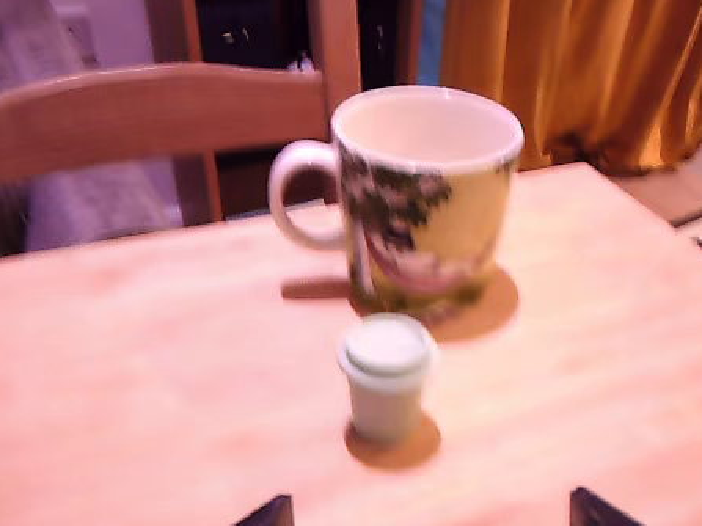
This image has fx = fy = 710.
What's the z-distance of the single coffee capsule from the camera, in centimeters?
=> 24.5
What's the z-distance of the coffee cup from the camera, in centimeters?
=> 28.4
Would the coffee cup go between two walls 14 cm apart?
=> Yep
